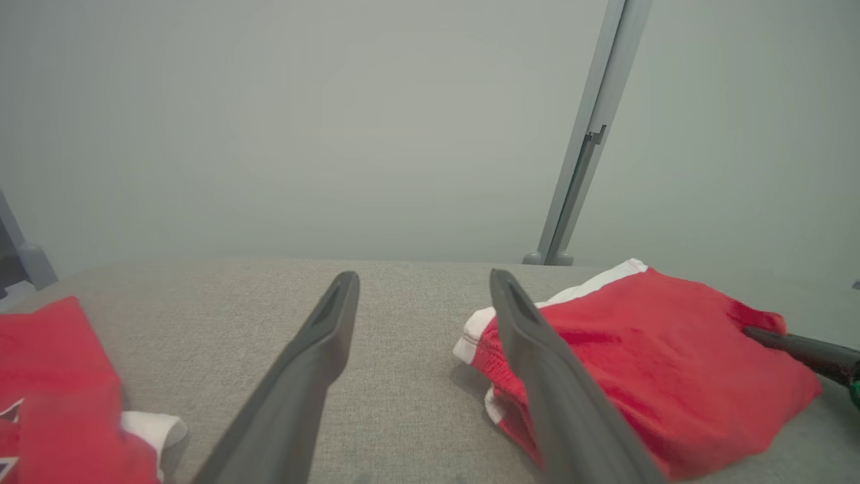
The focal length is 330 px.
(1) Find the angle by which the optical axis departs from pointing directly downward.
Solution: Approx. 67°
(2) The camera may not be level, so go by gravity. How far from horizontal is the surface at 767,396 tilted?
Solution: Approx. 13°
